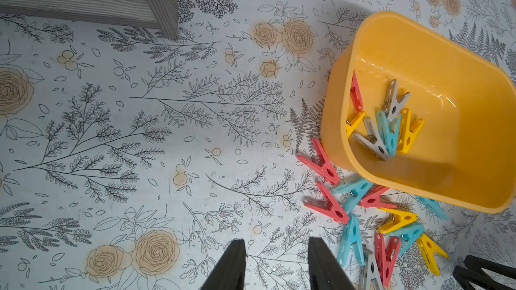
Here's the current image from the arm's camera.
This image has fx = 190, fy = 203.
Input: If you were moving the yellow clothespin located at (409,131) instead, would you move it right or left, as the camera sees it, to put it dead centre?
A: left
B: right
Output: A
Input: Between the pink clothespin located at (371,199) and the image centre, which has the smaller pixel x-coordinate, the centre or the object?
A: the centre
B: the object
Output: A
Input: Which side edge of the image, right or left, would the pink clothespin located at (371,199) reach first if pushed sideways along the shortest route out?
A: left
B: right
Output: B
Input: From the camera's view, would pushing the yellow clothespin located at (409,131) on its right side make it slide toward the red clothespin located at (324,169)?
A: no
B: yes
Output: B
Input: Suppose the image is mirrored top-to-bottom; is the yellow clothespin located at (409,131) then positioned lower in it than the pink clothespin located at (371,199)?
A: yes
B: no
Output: A
